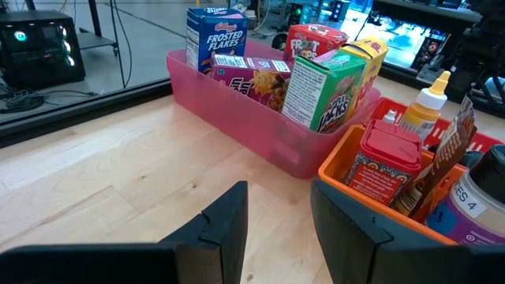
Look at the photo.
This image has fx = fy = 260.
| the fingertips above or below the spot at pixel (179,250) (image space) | above |
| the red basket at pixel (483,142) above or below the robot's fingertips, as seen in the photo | above |
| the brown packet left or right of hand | right |
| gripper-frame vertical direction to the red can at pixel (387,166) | down |
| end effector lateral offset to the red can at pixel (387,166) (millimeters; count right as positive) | 90 |
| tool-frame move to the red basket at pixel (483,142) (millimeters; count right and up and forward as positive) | 271, -48, 198 |
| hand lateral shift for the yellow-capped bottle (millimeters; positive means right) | 180 |
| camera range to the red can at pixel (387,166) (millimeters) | 194 |
